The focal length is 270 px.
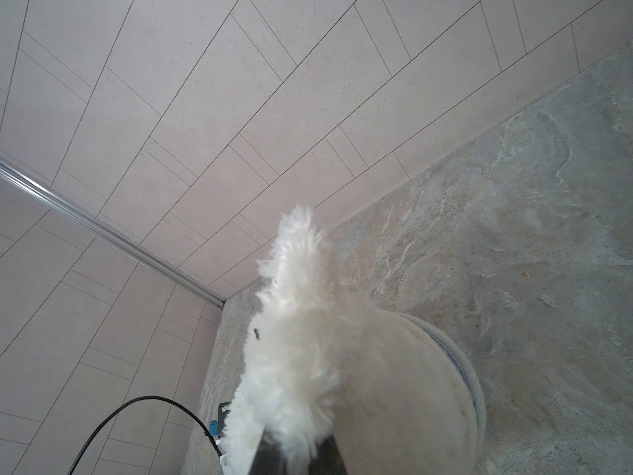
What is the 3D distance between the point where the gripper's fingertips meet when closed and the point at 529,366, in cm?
34.8

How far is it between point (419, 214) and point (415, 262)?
0.353 feet

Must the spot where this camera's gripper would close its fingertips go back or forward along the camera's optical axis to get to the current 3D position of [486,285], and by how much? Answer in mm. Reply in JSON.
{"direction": "forward", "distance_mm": 308}

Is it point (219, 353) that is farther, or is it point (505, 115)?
point (219, 353)

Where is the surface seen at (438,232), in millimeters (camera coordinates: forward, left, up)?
(502, -216, 5)

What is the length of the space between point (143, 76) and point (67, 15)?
13.3 cm

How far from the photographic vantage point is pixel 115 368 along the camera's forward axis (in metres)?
0.624

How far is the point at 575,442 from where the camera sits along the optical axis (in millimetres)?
264

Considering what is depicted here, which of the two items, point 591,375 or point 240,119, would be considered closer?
point 591,375

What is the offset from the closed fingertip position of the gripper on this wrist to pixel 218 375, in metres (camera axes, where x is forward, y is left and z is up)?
(0.597, 0.260, -0.298)

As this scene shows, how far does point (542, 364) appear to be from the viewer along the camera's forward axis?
0.312 m

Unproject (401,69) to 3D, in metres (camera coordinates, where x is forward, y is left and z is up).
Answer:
(0.529, -0.152, 0.287)

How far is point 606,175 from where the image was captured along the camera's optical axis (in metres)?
0.392

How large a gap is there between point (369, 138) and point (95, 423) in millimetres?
865

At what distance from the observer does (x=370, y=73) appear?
53.0 cm

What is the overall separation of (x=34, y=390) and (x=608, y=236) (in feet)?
3.286

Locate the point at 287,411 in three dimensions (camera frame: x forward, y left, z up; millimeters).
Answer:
(64, 7, -41)

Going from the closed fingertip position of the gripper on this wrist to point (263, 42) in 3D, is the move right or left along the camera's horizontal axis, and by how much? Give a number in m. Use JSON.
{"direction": "left", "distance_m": 0.088}

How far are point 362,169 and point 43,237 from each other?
2.710 ft

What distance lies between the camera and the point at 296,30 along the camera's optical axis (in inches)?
19.08

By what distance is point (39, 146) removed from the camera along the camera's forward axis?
59.3cm

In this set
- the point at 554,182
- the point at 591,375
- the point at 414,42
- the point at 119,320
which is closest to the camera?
the point at 591,375

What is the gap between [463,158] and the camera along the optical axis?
573 mm

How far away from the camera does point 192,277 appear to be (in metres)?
0.885

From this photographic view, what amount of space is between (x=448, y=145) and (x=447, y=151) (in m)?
0.011

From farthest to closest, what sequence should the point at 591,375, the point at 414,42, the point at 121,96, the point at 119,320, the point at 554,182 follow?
the point at 119,320
the point at 121,96
the point at 414,42
the point at 554,182
the point at 591,375

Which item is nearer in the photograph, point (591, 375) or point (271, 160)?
point (591, 375)
